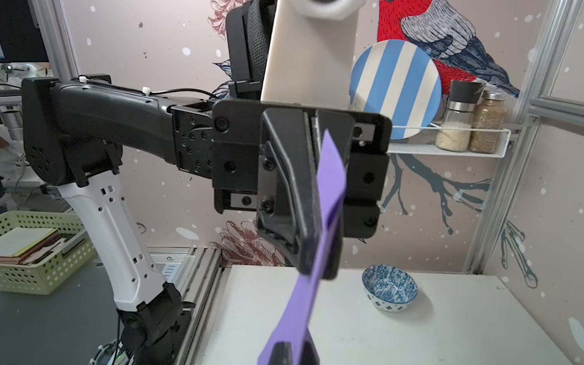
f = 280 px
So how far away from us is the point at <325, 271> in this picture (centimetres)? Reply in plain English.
The point at <325, 271> has a depth from the camera of 9 cm.
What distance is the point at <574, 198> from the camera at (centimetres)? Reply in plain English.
The depth of the point at <574, 198> is 57 cm.
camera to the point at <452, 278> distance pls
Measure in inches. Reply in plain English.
Looking through the camera, the point at <452, 278> is about 29 in away.
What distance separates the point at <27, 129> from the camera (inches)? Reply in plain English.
Along the camera's viewing axis, the point at <27, 129> is 13 in out.
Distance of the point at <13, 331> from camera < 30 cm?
No.
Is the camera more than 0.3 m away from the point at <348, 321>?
Yes.
